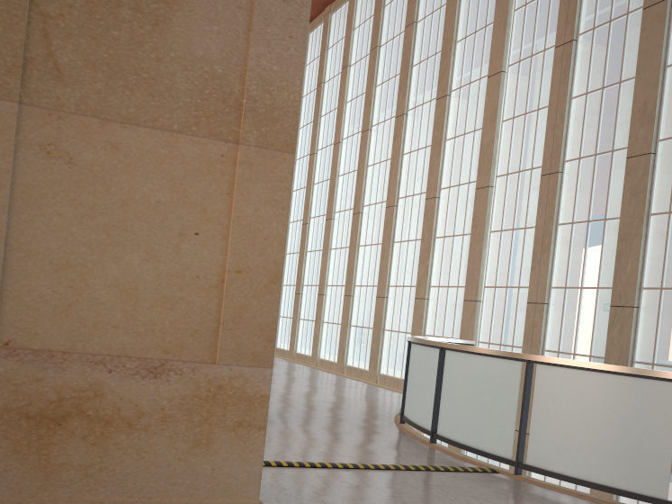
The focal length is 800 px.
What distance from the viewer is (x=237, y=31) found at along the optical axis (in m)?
7.62

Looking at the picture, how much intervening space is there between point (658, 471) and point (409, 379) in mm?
6315

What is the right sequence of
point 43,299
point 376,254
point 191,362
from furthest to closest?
point 376,254, point 191,362, point 43,299

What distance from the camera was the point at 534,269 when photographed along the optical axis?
2167 centimetres

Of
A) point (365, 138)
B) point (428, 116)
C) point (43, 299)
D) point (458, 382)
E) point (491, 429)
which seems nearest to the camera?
point (43, 299)

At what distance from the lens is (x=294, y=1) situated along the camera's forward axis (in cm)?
781

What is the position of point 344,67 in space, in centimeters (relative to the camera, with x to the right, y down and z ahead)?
(38, -843, 3766)

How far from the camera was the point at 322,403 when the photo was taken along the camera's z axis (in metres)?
18.0

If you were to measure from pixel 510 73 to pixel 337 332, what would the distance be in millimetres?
14351

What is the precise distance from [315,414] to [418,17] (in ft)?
65.0

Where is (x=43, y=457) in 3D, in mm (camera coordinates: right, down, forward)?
(-2540, 1782, 6794)

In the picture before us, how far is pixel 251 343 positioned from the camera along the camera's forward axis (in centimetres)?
752

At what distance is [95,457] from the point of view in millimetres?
6950

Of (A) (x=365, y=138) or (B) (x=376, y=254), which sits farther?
(A) (x=365, y=138)

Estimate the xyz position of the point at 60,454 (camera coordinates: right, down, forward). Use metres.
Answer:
(-2.41, 1.77, 6.84)

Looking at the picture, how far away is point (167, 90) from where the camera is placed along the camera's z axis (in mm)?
7359

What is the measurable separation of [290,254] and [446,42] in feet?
54.9

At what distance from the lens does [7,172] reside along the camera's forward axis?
6798mm

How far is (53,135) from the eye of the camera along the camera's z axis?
698cm

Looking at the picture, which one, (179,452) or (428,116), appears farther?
(428,116)

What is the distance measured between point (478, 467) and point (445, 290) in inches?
596

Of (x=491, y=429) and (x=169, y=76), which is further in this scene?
(x=491, y=429)

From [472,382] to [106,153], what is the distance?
289 inches
